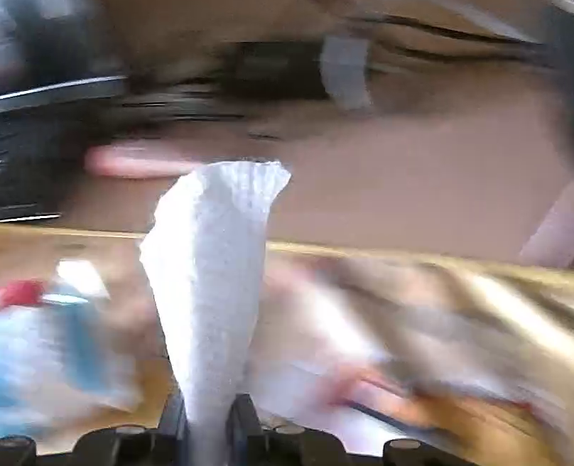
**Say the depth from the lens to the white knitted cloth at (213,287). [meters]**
0.132 m

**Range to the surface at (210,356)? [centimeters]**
12.4 cm

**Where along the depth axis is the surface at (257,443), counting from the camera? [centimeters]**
9.3 cm

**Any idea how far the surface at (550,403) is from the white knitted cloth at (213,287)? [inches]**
6.6 in

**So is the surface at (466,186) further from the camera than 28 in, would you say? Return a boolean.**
false

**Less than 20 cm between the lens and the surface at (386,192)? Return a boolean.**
false

